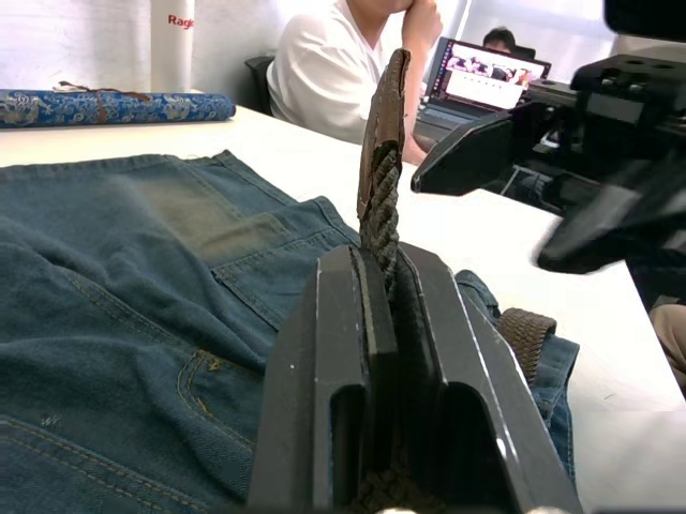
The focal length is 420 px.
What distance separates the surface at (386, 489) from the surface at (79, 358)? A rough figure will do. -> Roughly 8 inches.
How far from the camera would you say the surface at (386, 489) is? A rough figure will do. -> Roughly 3 inches.
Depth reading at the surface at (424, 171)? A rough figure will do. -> Roughly 7 inches.
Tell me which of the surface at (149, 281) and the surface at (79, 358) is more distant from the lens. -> The surface at (149, 281).
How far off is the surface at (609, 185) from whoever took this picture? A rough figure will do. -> Roughly 6 inches.
